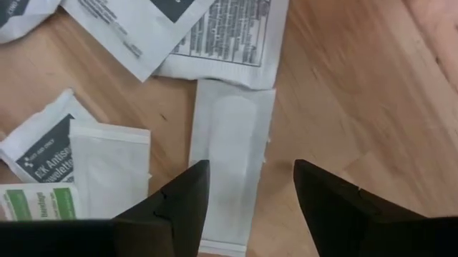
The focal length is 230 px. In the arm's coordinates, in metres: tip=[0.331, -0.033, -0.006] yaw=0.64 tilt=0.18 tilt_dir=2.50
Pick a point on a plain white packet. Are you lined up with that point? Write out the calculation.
Plain white packet: at (232, 113)
Where the gripper would land: (255, 167)
Offset right in the picture ≈ -0.011 m
Offset up in the picture ≈ 0.026 m
Picture right, in the arm's axes = (cos(yaw), sin(yaw)) = (cos(0.64), sin(0.64)) = (0.802, 0.597)
Picture up, in the arm's axes = (-sin(yaw), cos(yaw)) = (-0.597, 0.802)
Move = offset right × picture right + offset up × picture up = -0.011 × (0.802, 0.597) + 0.026 × (-0.597, 0.802) = (-0.024, 0.014) m
Target = tip + move = (0.331, -0.033) + (-0.024, 0.014) = (0.307, -0.019) m
Distance to move = √((-0.024)² + 0.014²) = 0.028 m
Lined up (within 0.02 m)? 0.028 ≥ 0.02, so no
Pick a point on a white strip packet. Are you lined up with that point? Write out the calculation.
White strip packet: at (231, 54)
Where the gripper would land: (255, 167)
Offset right in the picture ≈ -0.012 m
Offset up in the picture ≈ 0.051 m
Picture right, in the arm's axes = (cos(yaw), sin(yaw)) = (cos(0.64), sin(0.64)) = (0.802, 0.597)
Picture up, in the arm's axes = (-sin(yaw), cos(yaw)) = (-0.597, 0.802)
Move = offset right × picture right + offset up × picture up = -0.012 × (0.802, 0.597) + 0.051 × (-0.597, 0.802) = (-0.040, 0.034) m
Target = tip + move = (0.331, -0.033) + (-0.040, 0.034) = (0.291, 0.001) m
Distance to move = √((-0.040)² + 0.034²) = 0.052 m
Lined up (within 0.02 m)? 0.052 ≥ 0.02, so no
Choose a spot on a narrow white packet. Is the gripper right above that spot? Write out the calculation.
Narrow white packet: at (36, 150)
Where the gripper would land: (255, 167)
Offset right in the picture ≈ -0.104 m
Offset up in the picture ≈ 0.008 m
Picture right, in the arm's axes = (cos(yaw), sin(yaw)) = (cos(0.64), sin(0.64)) = (0.802, 0.597)
Picture up, in the arm's axes = (-sin(yaw), cos(yaw)) = (-0.597, 0.802)
Move = offset right × picture right + offset up × picture up = -0.104 × (0.802, 0.597) + 0.008 × (-0.597, 0.802) = (-0.088, -0.056) m
Target = tip + move = (0.331, -0.033) + (-0.088, -0.056) = (0.243, -0.089) m
Distance to move = √((-0.088)² + (-0.056)²) = 0.104 m
Lined up (within 0.02 m)? 0.104 ≥ 0.02, so no
